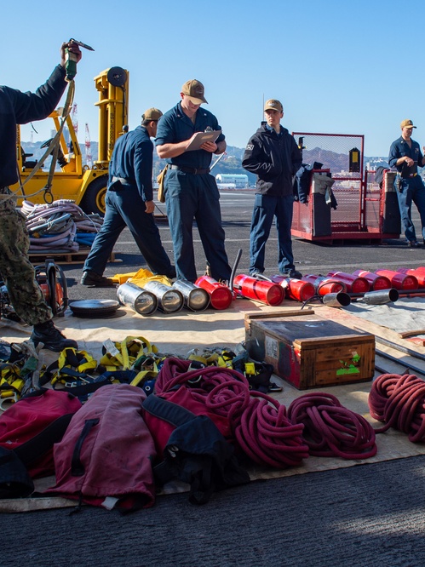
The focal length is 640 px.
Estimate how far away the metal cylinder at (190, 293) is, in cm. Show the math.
Edges: (171, 284), (209, 303)
Physical size: about 39.9 cm
Apparent size = sqrt((209 - 171)^2 + (303 - 284)^2) = 42 px
Distance = focal length * physical size / apparent size = 640 * 39.9 / 42 = 608.0 cm
